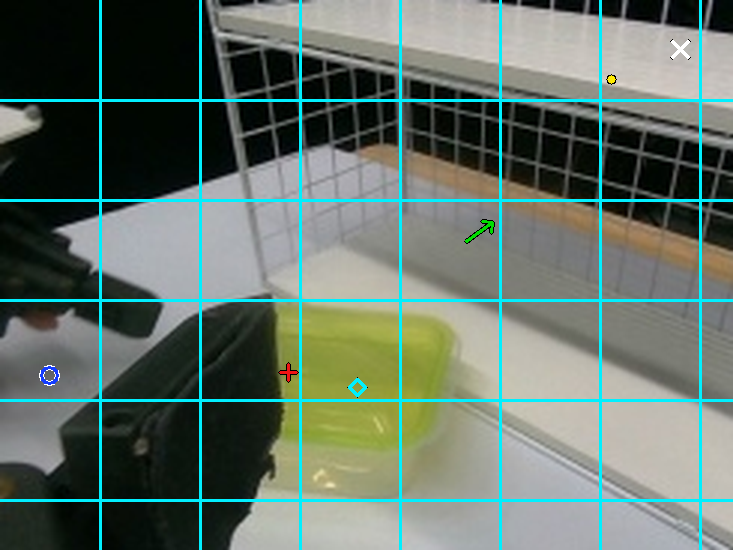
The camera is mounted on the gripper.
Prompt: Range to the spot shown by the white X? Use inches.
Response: 12.2 inches

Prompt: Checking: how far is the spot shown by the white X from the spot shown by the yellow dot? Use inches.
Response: 3.3 inches

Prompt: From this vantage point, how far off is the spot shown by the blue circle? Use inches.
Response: 17.5 inches

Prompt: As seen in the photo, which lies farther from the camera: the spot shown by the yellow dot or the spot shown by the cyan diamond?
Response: The spot shown by the cyan diamond

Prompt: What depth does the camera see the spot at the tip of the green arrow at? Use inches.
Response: 23.0 inches

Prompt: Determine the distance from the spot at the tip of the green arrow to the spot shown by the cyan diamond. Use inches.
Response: 10.0 inches

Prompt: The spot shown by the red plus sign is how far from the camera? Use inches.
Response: 15.9 inches

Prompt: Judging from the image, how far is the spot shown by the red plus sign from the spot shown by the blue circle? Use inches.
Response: 6.2 inches

